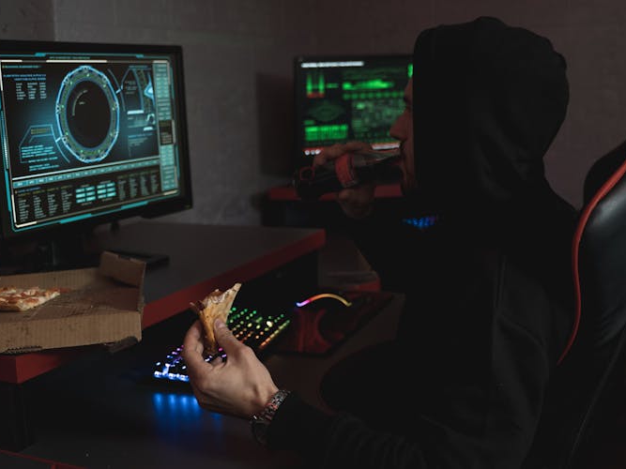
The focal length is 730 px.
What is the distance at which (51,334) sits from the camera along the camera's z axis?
3.07ft

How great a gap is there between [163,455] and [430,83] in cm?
60

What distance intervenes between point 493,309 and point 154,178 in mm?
894

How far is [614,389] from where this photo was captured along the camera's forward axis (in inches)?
42.1

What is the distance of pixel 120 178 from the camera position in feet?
4.69

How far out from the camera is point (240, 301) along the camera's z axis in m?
1.45

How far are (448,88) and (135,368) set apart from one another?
72 centimetres

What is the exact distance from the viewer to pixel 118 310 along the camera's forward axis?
1.00 meters

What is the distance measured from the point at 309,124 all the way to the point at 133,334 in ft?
6.31

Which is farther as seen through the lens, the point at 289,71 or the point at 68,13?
the point at 289,71

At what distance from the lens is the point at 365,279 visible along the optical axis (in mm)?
2009

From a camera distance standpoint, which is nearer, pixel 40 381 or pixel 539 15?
pixel 40 381

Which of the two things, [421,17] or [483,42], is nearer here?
[483,42]

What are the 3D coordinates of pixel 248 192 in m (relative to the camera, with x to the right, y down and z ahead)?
(-0.24, -0.15, 2.68)

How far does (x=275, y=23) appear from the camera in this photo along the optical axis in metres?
2.80

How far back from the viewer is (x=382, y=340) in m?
1.37

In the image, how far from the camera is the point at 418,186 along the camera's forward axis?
1.06 m

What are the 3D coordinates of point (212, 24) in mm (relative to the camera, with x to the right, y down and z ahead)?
(-323, -674, 2351)

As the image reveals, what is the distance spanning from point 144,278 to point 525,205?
63 centimetres

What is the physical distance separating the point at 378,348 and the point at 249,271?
300 mm

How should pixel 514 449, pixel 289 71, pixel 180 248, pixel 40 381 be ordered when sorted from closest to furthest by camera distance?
pixel 514 449 → pixel 40 381 → pixel 180 248 → pixel 289 71

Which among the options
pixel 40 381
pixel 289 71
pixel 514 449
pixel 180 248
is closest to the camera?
pixel 514 449

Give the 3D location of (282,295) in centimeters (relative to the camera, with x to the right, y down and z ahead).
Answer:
(-6, 13, 151)
